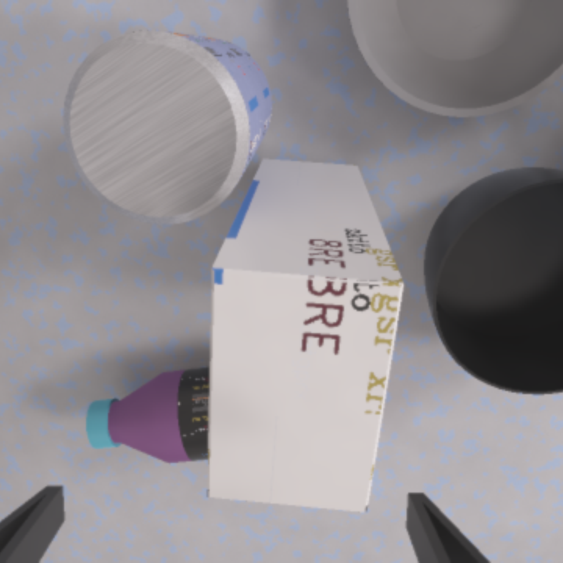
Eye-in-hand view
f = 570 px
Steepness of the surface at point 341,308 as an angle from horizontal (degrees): 0
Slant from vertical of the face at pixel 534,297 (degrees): 90
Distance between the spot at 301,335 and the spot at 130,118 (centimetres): 9.6
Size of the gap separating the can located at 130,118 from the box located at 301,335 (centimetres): 0.7
